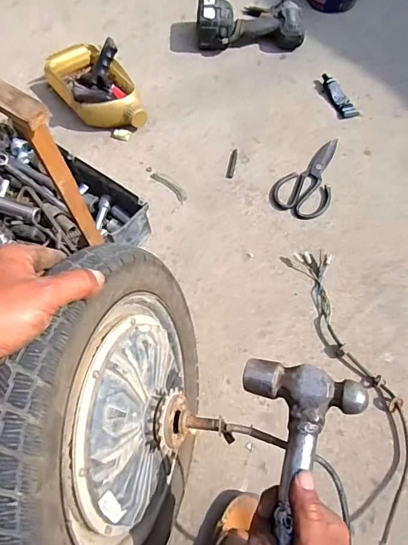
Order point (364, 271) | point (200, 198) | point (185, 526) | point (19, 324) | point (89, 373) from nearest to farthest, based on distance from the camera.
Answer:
1. point (19, 324)
2. point (89, 373)
3. point (185, 526)
4. point (364, 271)
5. point (200, 198)

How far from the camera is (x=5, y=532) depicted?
0.27 metres

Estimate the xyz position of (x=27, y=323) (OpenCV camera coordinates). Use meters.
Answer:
(-0.122, 0.035, 0.287)

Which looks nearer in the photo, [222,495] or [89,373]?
[89,373]

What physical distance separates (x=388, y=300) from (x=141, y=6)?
87.5 cm

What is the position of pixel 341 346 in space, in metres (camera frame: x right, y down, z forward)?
(0.203, 0.109, 0.611)

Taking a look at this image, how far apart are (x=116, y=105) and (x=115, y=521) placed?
2.228 ft

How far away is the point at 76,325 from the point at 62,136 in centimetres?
61.6

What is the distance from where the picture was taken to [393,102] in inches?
32.09

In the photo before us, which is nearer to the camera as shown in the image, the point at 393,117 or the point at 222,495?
the point at 222,495

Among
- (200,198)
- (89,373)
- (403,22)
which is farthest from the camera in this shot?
(403,22)

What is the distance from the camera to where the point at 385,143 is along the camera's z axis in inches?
30.40

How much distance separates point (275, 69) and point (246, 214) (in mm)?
361

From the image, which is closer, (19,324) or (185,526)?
(19,324)

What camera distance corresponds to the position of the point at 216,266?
2.287 ft

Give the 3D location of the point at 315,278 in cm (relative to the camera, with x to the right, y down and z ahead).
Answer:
(18.1, 1.0, 67.2)

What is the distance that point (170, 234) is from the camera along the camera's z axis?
2.374 feet

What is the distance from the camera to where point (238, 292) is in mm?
678

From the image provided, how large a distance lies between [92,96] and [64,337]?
2.003ft

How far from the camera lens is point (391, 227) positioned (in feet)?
2.30

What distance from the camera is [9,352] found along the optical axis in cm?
28.4

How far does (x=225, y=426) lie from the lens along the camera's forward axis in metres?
0.40

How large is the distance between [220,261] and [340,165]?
0.941 feet
